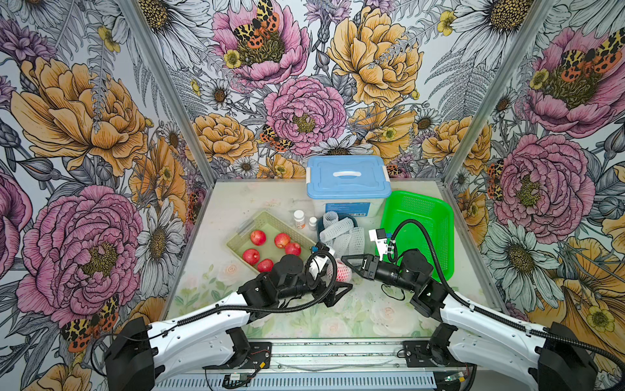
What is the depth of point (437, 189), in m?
1.210
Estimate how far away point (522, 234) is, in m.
0.817
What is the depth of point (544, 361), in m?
0.415
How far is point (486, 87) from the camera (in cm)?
92.7
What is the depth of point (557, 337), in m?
0.427
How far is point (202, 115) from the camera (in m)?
1.009
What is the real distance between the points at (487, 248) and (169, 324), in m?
1.090
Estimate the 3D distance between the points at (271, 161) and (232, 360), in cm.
82.6
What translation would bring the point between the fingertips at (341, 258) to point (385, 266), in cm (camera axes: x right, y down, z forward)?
11.0, 0.9, -5.5
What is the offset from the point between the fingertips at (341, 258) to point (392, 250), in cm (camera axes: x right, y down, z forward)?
14.0, -2.7, -1.6
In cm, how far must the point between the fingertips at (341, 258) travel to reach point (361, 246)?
19.7
